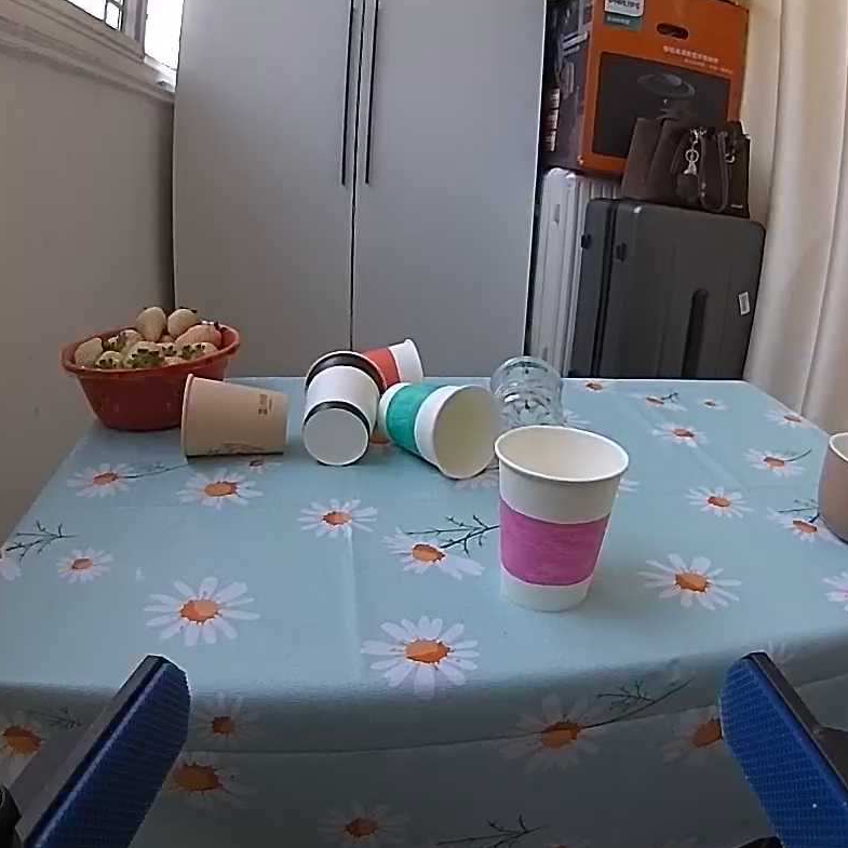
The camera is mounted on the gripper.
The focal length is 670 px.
**Question:** If the camera had to dodge the pink-banded paper cup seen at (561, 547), which way should it dodge, right or left?
A) left
B) right
**Answer:** A

**Question:** One statement says the pink-banded paper cup is right of the image centre; another says it is left. Which should be rejected, the first or the second?
A) the first
B) the second
**Answer:** B

